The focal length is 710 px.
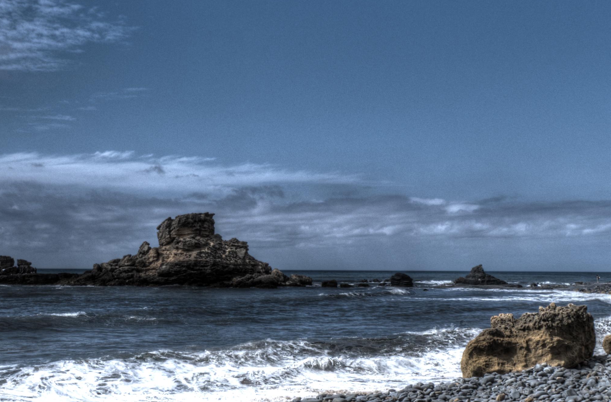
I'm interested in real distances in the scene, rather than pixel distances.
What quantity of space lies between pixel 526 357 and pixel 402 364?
14.5 ft

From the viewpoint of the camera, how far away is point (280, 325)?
27211 mm

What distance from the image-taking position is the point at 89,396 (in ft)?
42.2

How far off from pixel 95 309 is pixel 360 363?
22487 mm

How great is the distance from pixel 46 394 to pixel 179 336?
10220mm

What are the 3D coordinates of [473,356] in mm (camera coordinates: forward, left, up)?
(14134, -3185, -3066)

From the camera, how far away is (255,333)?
23.8 m

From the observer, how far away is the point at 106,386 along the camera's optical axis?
13.9m

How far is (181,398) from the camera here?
1291cm

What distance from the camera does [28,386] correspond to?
1332cm

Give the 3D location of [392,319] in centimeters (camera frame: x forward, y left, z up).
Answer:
(2992, -345, -505)

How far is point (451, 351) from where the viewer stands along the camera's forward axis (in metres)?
20.0

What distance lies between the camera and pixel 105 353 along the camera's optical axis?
1804 cm

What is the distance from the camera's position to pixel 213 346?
64.6 ft

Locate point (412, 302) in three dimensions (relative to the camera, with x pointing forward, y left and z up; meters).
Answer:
(43.93, -6.29, -6.31)
